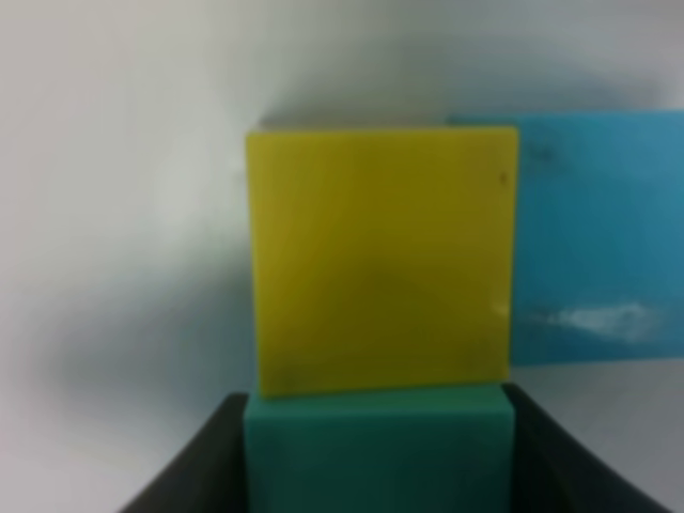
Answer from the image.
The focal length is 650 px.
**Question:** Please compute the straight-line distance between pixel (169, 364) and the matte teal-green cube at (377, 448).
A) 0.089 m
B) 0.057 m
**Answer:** B

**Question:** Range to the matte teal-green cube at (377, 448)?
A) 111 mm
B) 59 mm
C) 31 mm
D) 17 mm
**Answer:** A

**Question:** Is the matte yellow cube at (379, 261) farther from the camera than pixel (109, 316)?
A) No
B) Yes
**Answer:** A

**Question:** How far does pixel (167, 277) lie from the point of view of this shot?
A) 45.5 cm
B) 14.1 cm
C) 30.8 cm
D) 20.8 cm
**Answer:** B

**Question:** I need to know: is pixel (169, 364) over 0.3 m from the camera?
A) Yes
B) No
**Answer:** B

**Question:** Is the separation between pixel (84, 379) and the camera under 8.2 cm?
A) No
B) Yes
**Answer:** A

